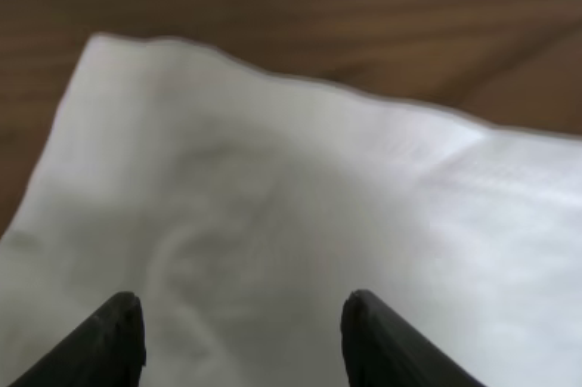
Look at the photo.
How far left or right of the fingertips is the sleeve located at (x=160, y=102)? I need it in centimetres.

2.5 centimeters to the left

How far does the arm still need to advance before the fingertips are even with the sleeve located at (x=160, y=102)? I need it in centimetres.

approx. 6.6 centimeters

